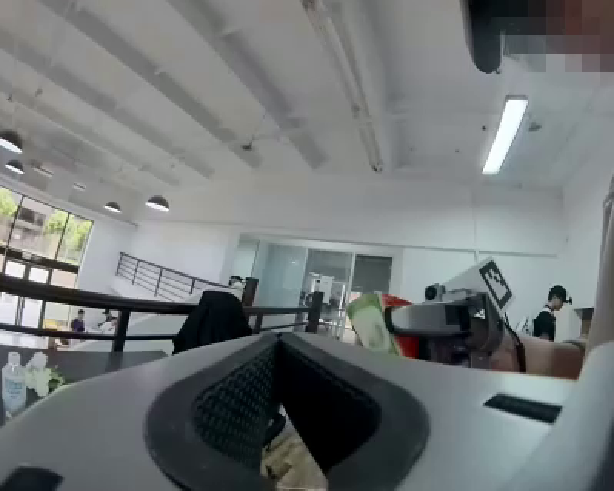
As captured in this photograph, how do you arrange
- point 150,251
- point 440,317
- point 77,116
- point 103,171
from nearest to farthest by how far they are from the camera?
point 440,317 < point 77,116 < point 103,171 < point 150,251

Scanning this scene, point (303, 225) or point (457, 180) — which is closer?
point (457, 180)

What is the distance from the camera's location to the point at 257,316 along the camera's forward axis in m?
2.299

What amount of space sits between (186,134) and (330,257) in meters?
4.447

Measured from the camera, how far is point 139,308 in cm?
113.4

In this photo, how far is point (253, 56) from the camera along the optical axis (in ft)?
7.276

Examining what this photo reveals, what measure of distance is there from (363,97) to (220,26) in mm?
1819

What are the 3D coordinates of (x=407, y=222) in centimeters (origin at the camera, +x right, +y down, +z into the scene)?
(164.9, -35.8, 372.1)

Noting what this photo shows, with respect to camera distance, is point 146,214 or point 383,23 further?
point 146,214

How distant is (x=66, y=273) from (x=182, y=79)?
751.9 centimetres

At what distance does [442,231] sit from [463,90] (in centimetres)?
205.9

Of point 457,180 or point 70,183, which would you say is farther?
point 70,183

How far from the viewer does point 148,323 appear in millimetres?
2490

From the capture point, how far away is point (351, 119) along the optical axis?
2790 mm

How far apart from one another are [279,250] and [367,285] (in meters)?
2.531

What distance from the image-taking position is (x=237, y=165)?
5.119 metres

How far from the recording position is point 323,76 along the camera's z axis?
2.415 metres

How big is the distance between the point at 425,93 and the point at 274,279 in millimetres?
5435

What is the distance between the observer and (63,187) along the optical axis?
451.0 cm

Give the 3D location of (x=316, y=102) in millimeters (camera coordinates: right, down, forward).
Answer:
(165, -1976, 2882)

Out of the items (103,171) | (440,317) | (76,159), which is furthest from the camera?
(103,171)

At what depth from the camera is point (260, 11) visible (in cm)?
162.5

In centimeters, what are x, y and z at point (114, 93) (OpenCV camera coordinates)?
(-342.2, -270.8, 281.8)
